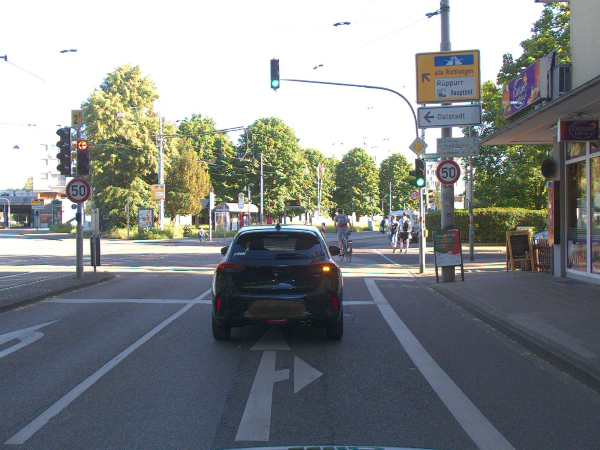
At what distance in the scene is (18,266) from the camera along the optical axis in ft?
69.2

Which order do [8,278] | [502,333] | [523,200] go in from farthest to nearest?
[523,200]
[8,278]
[502,333]

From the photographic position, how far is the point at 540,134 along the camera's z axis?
1434 centimetres

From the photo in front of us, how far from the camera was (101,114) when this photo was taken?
173ft

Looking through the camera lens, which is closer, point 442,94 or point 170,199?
point 442,94

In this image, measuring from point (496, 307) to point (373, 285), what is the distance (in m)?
4.66

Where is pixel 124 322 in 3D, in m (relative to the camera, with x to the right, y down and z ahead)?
(-2.64, 1.39, 9.13)

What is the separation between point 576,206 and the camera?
13925 millimetres

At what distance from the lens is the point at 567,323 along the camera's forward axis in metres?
8.07

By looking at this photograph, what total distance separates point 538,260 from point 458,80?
17.8ft

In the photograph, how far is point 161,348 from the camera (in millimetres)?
7224

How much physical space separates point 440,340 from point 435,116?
26.9 ft

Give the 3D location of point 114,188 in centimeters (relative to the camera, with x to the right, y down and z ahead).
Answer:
(-1723, -327, 5637)

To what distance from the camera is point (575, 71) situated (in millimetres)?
12989

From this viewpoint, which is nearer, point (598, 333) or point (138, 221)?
point (598, 333)

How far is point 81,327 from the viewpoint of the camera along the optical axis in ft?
28.8

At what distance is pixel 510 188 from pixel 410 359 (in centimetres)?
3164

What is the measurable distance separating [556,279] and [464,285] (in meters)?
2.12

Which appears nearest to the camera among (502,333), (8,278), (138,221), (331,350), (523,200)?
(331,350)

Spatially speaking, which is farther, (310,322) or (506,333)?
(506,333)

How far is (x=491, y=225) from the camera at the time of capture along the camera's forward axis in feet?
111

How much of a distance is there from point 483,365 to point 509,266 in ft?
42.5

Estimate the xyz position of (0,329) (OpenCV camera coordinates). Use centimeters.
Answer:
(-425, 141, 865)
